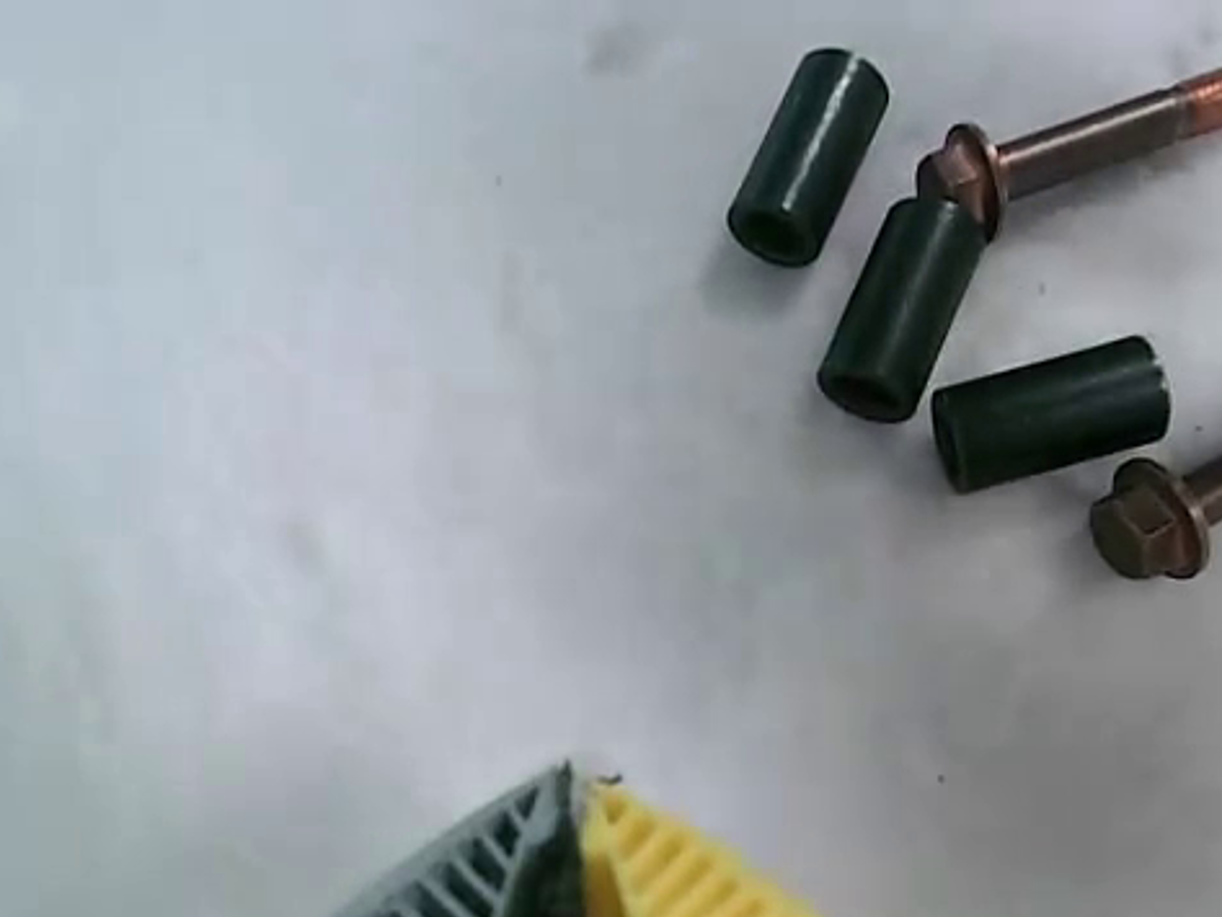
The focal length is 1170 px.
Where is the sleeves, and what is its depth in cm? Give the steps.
Location: (897, 308)
Endpoints: (857, 414), (949, 200)
Apparent size = √((949 − 857)² + (414 − 200)²) = 233 px
Actual size ≈ 3.5 cm
Distance = focal length × actual size ÷ apparent size = 1170 × 3.5 ÷ 233 = 17.6 cm
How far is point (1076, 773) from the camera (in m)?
0.17
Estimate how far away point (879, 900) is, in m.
0.17
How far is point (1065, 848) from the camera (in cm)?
17.0
